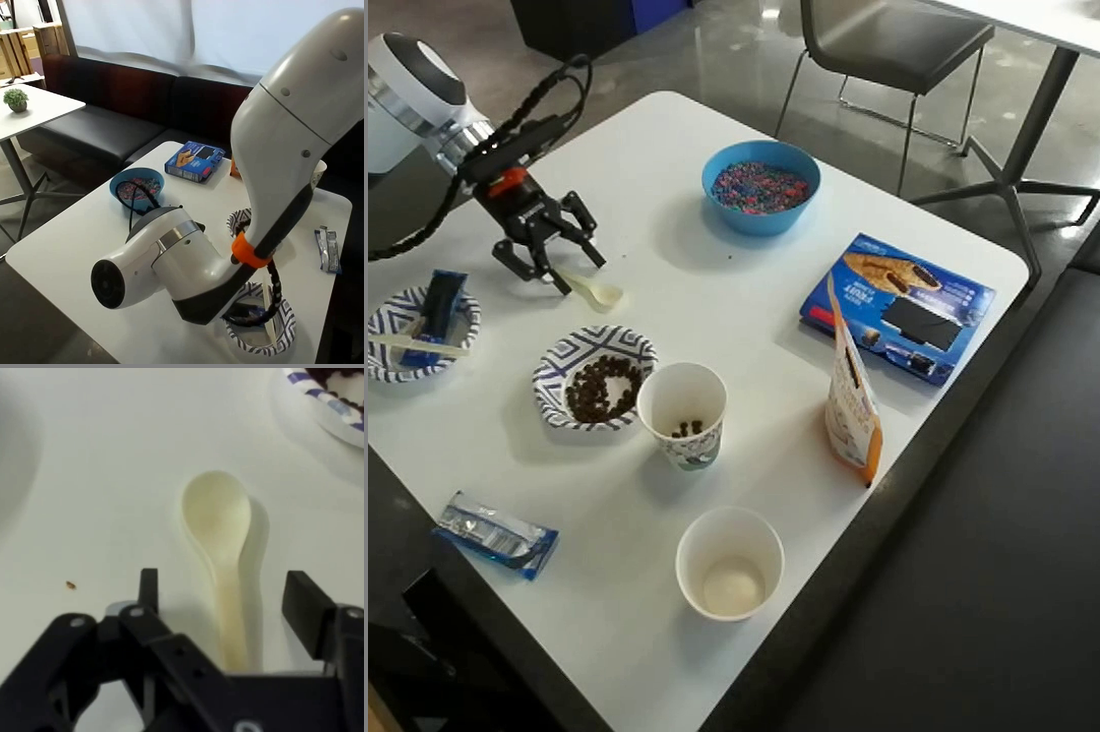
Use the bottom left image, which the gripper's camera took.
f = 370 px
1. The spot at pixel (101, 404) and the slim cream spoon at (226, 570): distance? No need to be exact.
14 centimetres
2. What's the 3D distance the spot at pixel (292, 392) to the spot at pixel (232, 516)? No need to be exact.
12 centimetres
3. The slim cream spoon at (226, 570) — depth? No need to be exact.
18 centimetres
